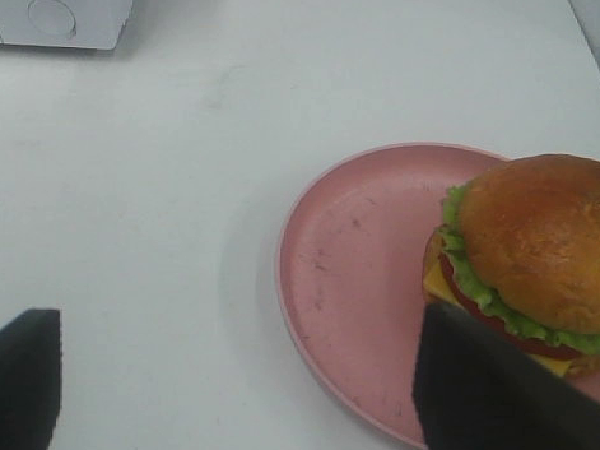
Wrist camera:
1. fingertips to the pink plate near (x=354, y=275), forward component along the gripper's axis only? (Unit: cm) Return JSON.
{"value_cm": 24.8}
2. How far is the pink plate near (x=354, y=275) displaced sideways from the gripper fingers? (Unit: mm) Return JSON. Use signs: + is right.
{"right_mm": 77}
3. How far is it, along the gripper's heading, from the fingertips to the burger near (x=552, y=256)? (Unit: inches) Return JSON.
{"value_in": 6.6}
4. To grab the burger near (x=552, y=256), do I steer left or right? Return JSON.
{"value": "right"}
